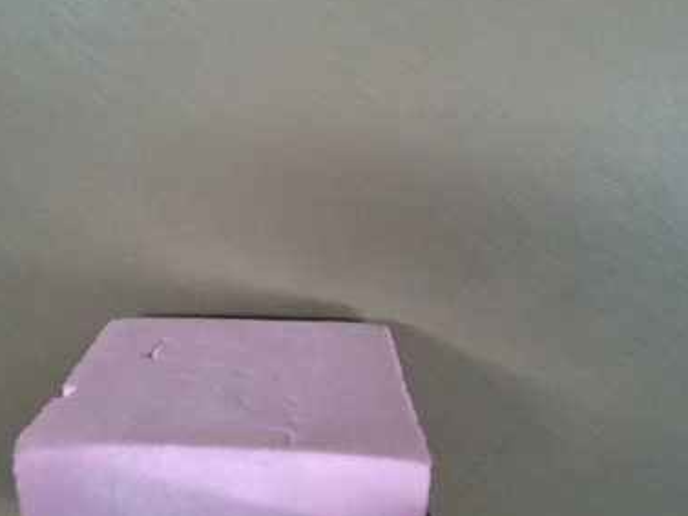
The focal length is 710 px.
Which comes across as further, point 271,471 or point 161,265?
point 161,265

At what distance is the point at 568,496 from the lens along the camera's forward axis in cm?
18.2

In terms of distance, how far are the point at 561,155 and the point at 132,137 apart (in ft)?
0.32

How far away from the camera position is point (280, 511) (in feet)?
0.34

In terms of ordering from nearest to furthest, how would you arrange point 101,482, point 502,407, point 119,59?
point 101,482 < point 119,59 < point 502,407

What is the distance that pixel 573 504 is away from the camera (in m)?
0.18

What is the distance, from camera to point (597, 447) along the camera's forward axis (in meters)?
0.18

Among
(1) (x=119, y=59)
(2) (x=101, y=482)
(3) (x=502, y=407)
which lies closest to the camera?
(2) (x=101, y=482)

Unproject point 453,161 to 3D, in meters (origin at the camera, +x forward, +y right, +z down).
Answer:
(0.162, 0.024, -0.022)

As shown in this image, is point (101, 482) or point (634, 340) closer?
point (101, 482)

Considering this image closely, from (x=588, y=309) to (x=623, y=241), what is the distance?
18 mm

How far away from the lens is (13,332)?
170 millimetres

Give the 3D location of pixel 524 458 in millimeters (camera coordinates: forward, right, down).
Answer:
(180, 45, 50)

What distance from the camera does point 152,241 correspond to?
0.542 feet

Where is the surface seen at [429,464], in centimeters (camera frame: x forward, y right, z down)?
(10.6, 1.2, 3.0)

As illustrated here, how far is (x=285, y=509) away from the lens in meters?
0.10

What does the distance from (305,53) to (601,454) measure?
0.396 feet

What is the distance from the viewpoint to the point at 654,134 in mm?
162

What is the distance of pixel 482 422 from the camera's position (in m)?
0.18

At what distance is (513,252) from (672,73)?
51 mm

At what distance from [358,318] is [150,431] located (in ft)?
0.24

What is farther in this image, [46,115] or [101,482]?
[46,115]

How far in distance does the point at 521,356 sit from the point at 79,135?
11.7 cm
